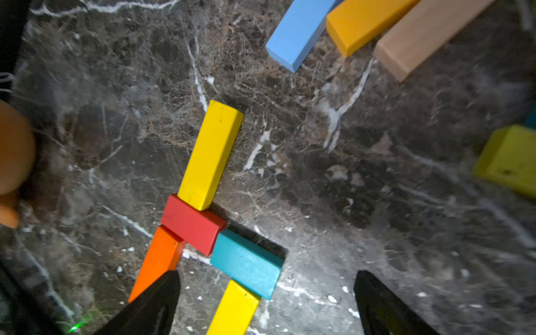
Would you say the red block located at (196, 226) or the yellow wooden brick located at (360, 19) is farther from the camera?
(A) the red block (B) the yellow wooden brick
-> A
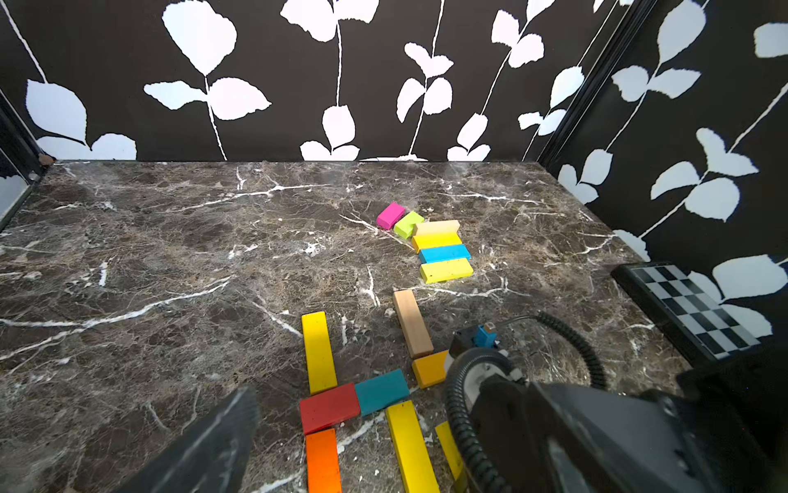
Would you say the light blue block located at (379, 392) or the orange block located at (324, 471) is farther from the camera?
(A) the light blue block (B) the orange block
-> A
